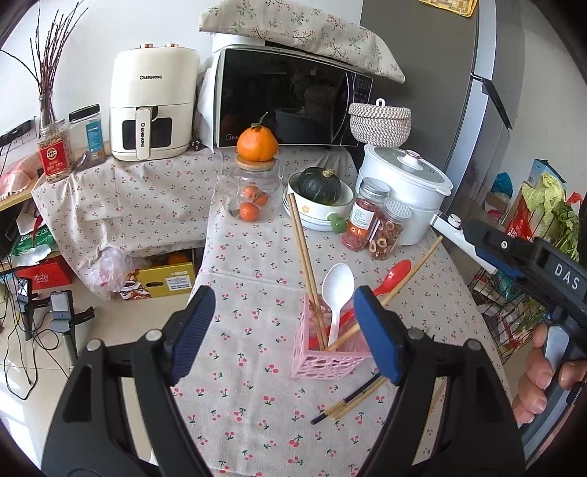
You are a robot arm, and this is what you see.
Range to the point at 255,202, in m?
0.511
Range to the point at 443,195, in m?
0.387
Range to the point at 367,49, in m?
0.430
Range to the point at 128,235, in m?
0.492
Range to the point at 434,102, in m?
0.517
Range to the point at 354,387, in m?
0.236
